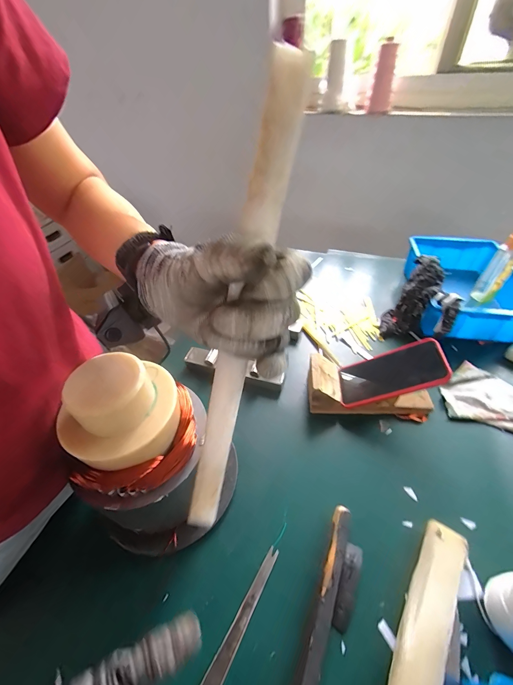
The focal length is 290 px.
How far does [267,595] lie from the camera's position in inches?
14.70

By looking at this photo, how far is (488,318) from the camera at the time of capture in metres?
0.544

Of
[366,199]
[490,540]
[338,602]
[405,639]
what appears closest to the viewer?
[405,639]

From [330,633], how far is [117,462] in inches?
11.55

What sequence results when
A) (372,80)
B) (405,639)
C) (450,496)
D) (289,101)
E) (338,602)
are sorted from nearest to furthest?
(289,101) < (405,639) < (338,602) < (450,496) < (372,80)

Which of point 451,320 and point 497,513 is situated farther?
point 451,320

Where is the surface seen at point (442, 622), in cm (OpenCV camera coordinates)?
(19.1, 28.6, 30.0)

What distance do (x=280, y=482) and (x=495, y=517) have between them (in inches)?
11.34

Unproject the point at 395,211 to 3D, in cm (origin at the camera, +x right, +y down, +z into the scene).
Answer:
(64.5, -60.9, 134.5)

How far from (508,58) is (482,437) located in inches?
39.21

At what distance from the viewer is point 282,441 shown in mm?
498

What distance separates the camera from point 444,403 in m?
0.506

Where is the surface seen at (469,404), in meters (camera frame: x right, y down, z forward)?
(0.364, 0.104, 0.496)

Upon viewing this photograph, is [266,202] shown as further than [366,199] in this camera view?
No

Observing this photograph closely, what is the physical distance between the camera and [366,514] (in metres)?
0.408

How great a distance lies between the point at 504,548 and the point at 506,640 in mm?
91

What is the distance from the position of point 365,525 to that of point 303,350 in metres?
0.317

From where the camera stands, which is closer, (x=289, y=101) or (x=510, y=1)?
(x=289, y=101)

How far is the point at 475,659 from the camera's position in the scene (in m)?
0.302

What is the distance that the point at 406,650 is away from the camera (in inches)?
11.50

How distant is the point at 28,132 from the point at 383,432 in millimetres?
553

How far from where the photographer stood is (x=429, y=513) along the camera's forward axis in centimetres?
39.2

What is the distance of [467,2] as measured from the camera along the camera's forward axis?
0.634 metres
